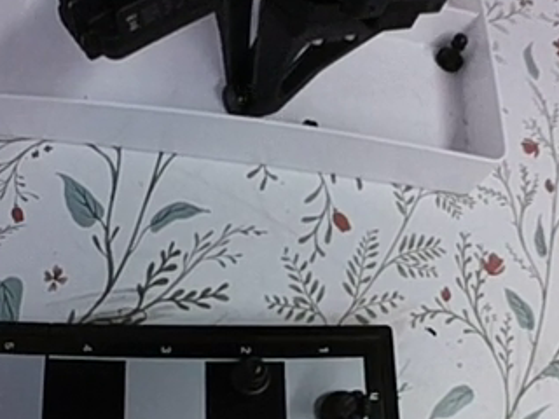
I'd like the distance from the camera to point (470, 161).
I'd estimate 26.7 centimetres.
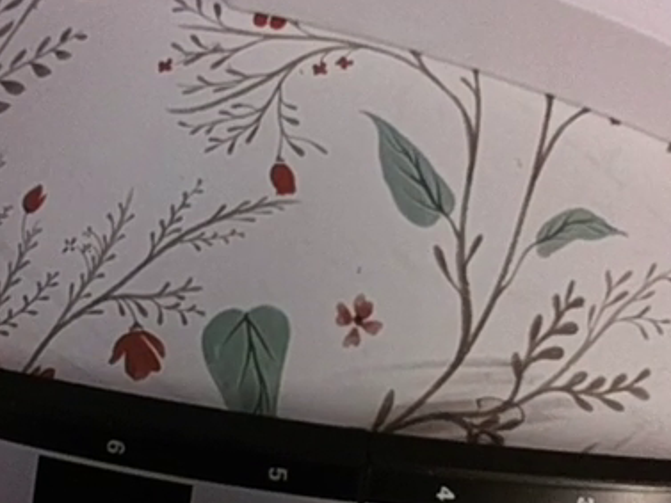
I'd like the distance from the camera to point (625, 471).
I'd estimate 11.6 centimetres.
